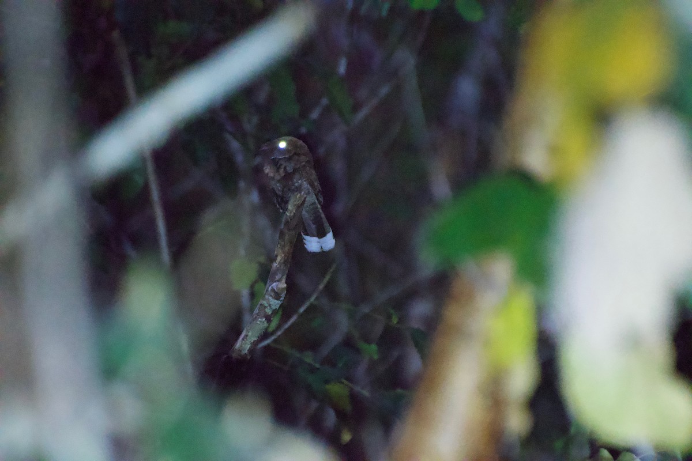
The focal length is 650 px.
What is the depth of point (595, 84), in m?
0.468
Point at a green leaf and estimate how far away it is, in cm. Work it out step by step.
Position in the image: (495, 225)
Opposite edges: (425, 234), (553, 215)
Apparent size = √((553 − 425)² + (234 − 215)²) = 129 px
Physical size ≈ 9.7 cm
Distance from the camera = focal length × physical size ÷ apparent size = 650 × 9.7 ÷ 129 = 48.9 cm
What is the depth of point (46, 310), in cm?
57.9
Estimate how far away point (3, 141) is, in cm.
59.8
